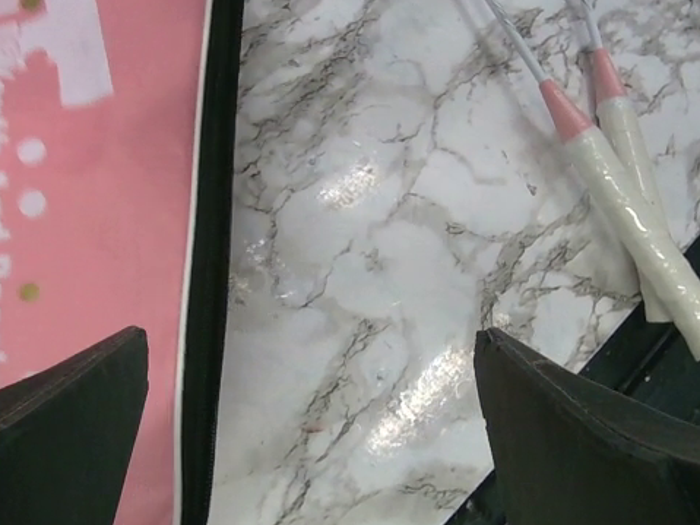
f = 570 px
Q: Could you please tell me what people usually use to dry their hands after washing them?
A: A towel
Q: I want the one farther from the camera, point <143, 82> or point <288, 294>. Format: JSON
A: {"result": "point <288, 294>"}
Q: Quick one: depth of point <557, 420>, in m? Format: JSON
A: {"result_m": 0.095}
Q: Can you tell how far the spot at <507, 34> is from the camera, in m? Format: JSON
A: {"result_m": 0.430}
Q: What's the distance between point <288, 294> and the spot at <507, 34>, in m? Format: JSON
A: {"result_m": 0.262}
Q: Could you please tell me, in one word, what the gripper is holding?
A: Nothing
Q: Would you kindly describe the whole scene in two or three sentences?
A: A white surface with grey marble-like veining fills the middle of the view, with two dark gripper fingers at the bottom. On the left is a pink item with white and gold-coloured markings and a black edge. At the upper right, two slender objects with cream handles, pink collars and thin pale shafts lie across each other.
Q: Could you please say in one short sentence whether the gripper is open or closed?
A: The gripper is open.
